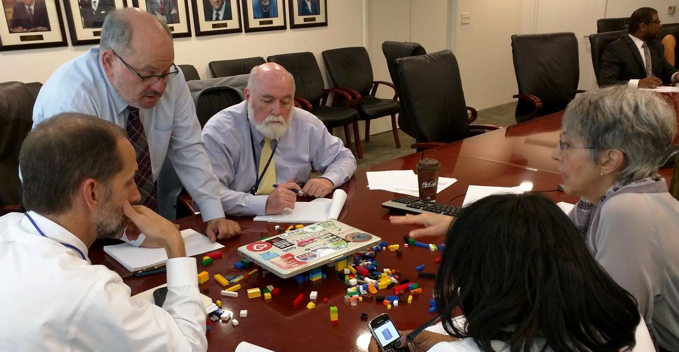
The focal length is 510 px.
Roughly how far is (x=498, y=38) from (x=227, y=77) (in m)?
5.38

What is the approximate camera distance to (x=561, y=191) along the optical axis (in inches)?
77.9

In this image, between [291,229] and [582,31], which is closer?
[291,229]

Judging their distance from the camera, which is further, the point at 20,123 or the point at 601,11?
the point at 601,11

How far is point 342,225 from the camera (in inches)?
62.9

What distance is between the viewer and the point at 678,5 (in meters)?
6.31

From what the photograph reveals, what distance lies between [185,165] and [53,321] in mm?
1182

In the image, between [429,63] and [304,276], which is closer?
[304,276]

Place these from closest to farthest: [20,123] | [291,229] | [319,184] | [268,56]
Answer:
[291,229]
[319,184]
[20,123]
[268,56]

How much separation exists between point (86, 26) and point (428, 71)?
8.49 ft

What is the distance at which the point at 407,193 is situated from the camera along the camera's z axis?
206 cm

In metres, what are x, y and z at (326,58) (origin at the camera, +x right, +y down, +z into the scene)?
(-0.14, -1.20, 5.18)

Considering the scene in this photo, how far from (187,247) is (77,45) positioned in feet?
9.49

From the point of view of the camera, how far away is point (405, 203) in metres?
1.86

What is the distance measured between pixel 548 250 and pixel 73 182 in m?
0.94

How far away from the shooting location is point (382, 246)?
1567 mm

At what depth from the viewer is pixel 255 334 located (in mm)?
1168

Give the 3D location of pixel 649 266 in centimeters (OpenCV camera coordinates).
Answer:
(75, 22, 122)

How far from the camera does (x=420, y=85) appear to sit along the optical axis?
2.99 m

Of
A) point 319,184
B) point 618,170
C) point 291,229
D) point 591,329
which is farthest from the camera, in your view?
point 319,184

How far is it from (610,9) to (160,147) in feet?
22.4

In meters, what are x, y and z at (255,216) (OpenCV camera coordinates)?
(-0.32, 0.15, 1.90)

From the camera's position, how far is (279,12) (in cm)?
491
